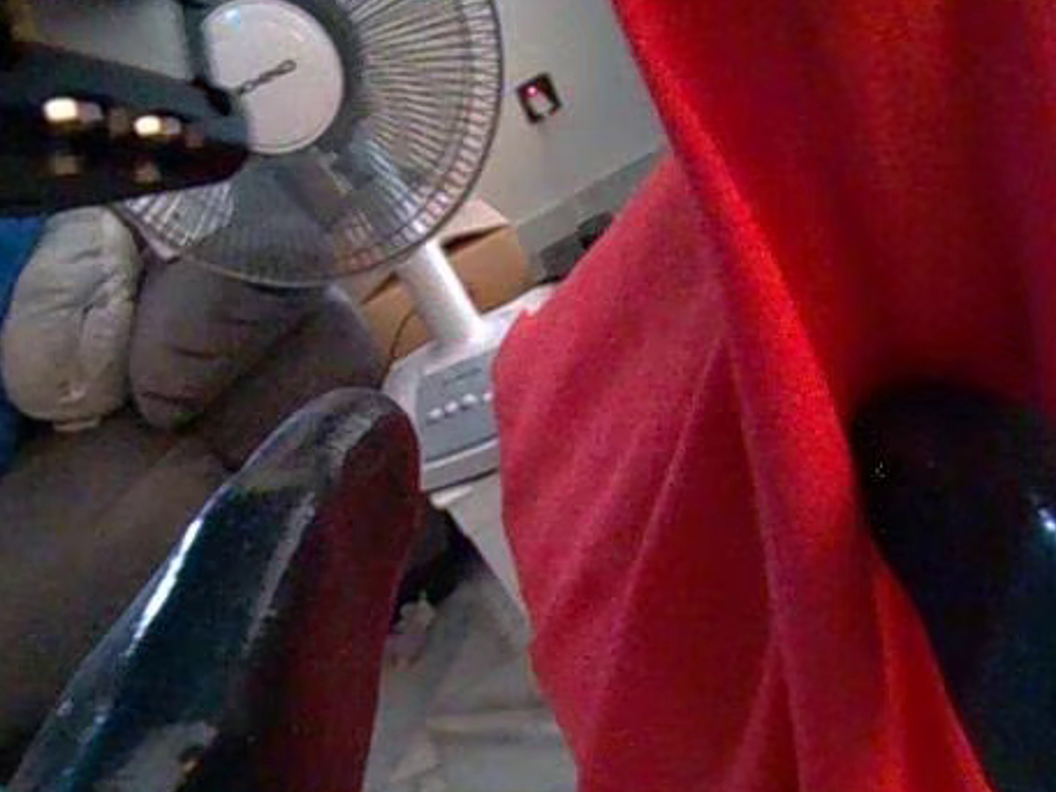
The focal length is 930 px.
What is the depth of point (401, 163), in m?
0.804
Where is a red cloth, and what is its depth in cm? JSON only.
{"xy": [936, 103], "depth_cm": 7.7}
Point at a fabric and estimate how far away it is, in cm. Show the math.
Location: (68, 327)
Opposite edges: (10, 310), (130, 323)
Size in the image = sqrt((130 - 10)^2 + (323 - 310)^2) = 121 px
True size: about 14.1 cm
Depth = focal length * true size / size in the image = 930 * 14.1 / 121 = 108.4 cm
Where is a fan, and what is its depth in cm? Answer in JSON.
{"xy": [360, 61], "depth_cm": 74.8}
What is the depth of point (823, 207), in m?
0.084
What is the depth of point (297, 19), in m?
0.672
